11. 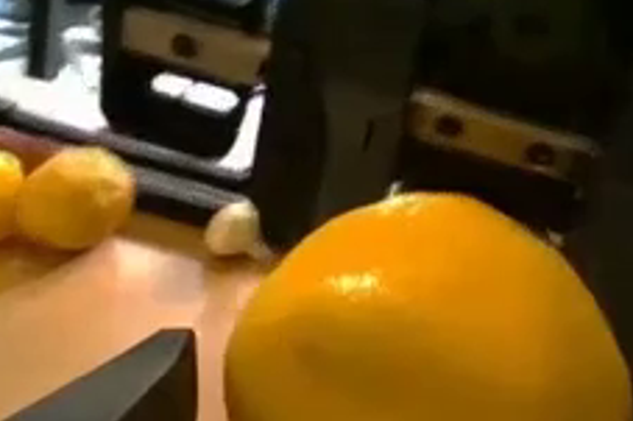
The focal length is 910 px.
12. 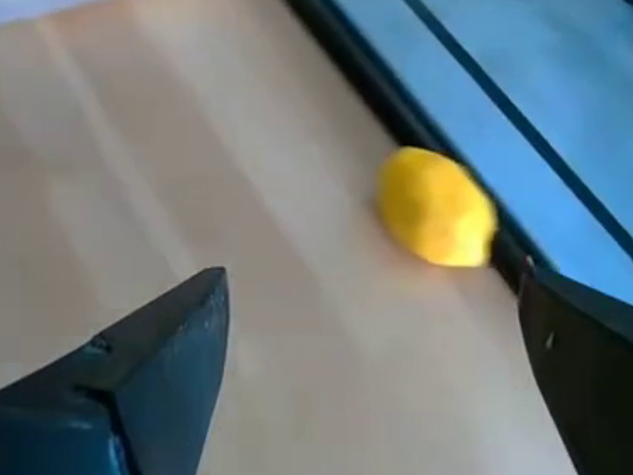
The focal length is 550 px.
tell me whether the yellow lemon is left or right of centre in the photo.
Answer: right
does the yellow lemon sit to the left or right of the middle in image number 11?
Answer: left
